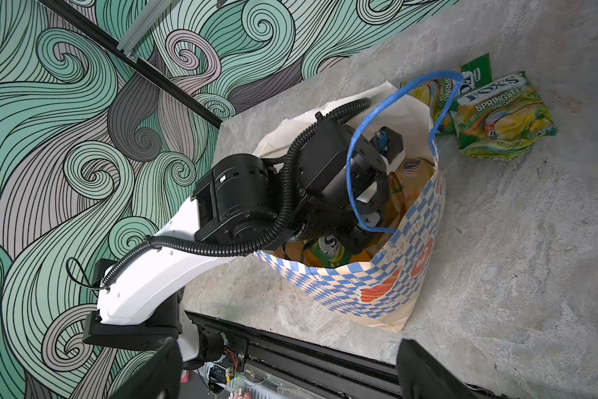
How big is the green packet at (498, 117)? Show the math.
Real size: about 12.6 cm
Edges: (484, 86), (516, 157)
Apparent size = sqrt((516 - 484)^2 + (157 - 86)^2) = 78 px
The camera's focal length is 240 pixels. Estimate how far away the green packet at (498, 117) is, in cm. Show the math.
Depth = focal length * real size / apparent size = 240 * 12.6 / 78 = 38.8 cm
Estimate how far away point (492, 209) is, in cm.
39.9
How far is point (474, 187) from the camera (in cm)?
42.4
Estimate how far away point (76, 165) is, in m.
0.70
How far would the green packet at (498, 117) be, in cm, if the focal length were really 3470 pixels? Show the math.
Depth = focal length * real size / apparent size = 3470 * 12.6 / 78 = 560.5 cm
